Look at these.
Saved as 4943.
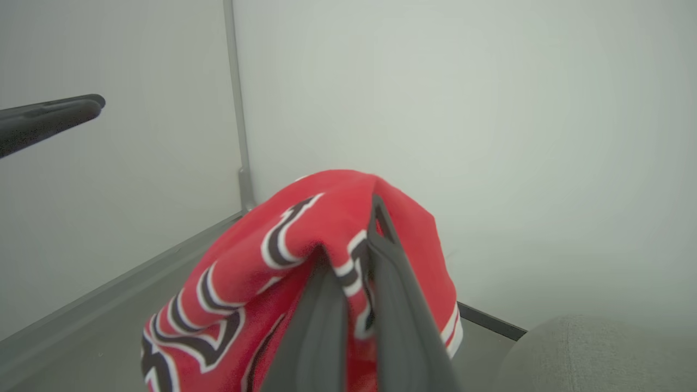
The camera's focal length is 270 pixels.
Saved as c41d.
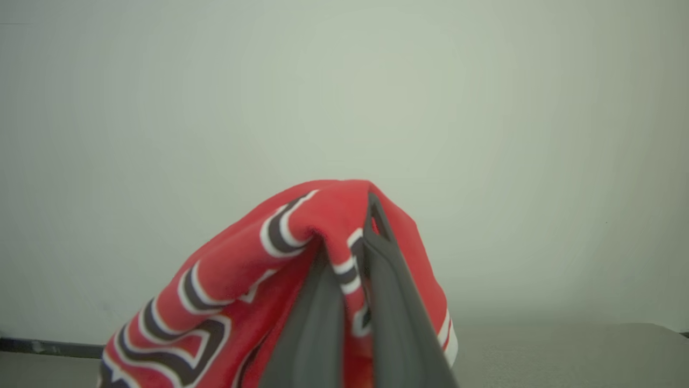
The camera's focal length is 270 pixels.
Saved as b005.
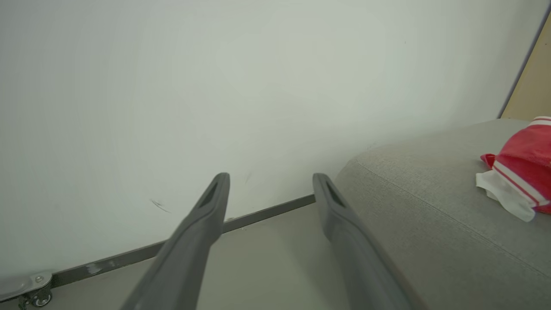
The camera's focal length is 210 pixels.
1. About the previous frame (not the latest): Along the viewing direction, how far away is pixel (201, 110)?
roughly 558 mm
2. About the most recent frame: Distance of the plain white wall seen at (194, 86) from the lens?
roughly 481 mm
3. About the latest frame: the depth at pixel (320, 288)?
roughly 563 mm
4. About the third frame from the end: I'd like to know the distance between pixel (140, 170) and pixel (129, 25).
roughly 318 mm
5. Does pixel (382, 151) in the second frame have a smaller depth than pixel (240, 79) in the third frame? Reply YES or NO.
NO
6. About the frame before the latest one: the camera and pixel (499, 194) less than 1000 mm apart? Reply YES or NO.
YES
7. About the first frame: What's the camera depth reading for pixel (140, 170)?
roughly 654 mm
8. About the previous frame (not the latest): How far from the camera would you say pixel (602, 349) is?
roughly 457 mm
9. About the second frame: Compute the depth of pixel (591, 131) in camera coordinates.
roughly 596 mm
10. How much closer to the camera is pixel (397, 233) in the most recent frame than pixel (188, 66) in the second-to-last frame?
134 mm
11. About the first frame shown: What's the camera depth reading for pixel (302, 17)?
roughly 660 mm
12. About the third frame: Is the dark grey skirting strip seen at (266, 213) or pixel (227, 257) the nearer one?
pixel (227, 257)
